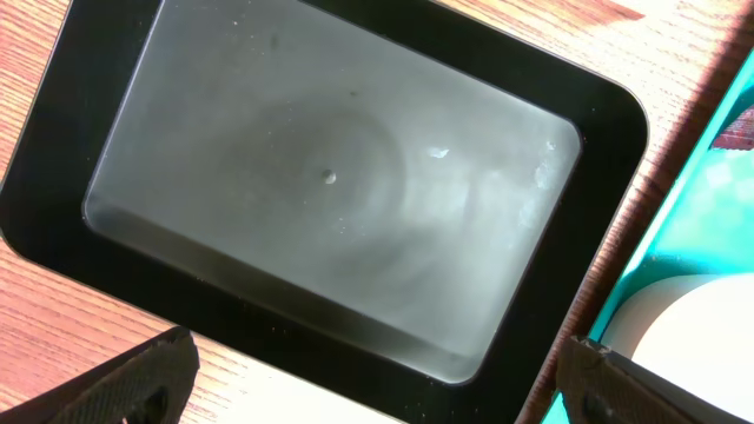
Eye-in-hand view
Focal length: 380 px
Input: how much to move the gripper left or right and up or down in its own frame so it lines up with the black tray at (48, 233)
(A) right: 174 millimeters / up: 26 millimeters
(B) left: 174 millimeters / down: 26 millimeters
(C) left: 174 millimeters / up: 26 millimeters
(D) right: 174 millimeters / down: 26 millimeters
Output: B
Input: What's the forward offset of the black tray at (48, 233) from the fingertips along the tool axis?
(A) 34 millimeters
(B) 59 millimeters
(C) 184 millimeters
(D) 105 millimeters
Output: D
